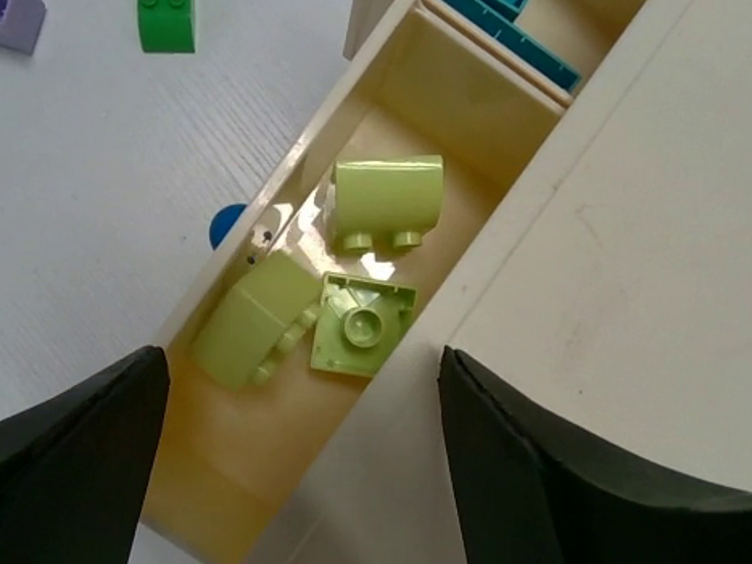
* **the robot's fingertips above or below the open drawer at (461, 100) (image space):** below
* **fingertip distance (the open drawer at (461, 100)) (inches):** 3.7
